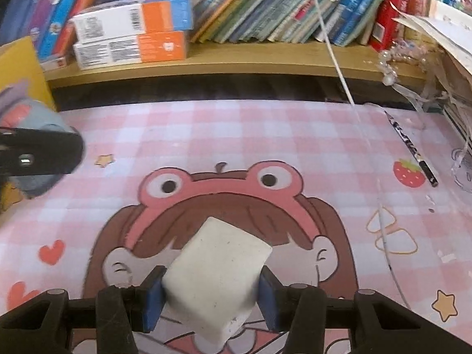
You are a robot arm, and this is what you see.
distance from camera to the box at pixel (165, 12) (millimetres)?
312 mm
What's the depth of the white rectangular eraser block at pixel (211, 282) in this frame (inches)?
4.8 in
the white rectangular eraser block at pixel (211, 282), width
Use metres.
0.038 m
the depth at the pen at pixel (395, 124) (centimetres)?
30.9 cm
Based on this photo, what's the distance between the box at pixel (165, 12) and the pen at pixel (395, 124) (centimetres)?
30.0 cm
